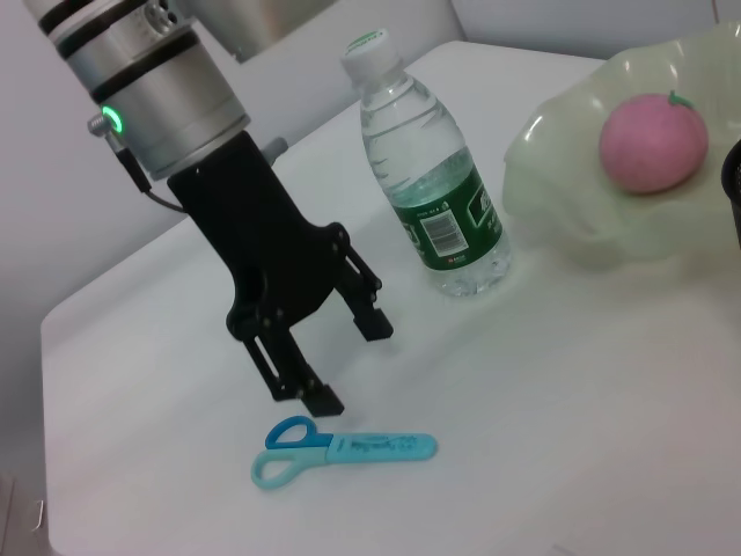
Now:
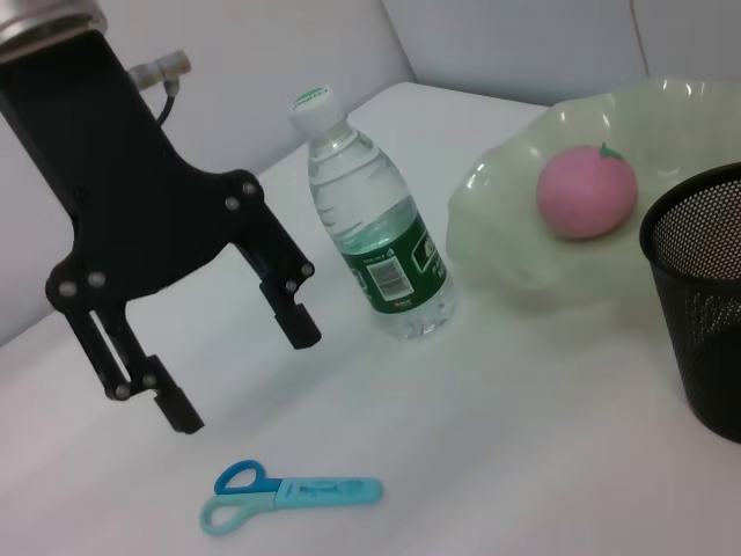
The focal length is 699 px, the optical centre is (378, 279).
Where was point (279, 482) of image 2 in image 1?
[330, 437]
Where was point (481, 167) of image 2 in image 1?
[539, 119]
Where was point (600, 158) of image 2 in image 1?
[668, 106]
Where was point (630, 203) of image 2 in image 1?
[700, 154]
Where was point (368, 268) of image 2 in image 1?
[422, 222]
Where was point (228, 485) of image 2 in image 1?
[279, 440]
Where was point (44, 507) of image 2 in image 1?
[99, 461]
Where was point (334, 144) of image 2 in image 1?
[389, 90]
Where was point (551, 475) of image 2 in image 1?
[616, 433]
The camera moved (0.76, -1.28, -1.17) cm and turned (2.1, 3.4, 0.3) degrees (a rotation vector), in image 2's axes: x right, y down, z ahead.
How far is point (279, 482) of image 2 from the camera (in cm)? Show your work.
Same point in image 1: (330, 437)
Lens distortion: small
Without the rotation = (330, 437) rotated by (-2.1, -3.4, -0.3) degrees = (288, 466)
Disparity in y = 466 - 482 = -16 px
Pixels from centre = 466 - 279 = 187 px
Depth = (focal length * move down - pixels from centre * move ahead) / disparity = (699 * (-1.28) - 187 * (-1.17)) / (-16) = (-894.72 - (-218.79)) / (-16) = -675.93 / (-16) = 42.2 cm
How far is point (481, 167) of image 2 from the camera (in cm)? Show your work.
Same point in image 1: (539, 119)
Lens distortion: small
Without the rotation = (539, 119) rotated by (-2.1, -3.4, -0.3) degrees = (494, 147)
Disparity in y = 147 - 167 = -20 px
Pixels from centre = 147 - 279 = -132 px
Depth = (focal length * move down - pixels from centre * move ahead) / disparity = (699 * (-1.28) - (-132) * (-1.17)) / (-20) = (-894.72 - 154.44) / (-20) = -1049.16 / (-20) = 52.5 cm
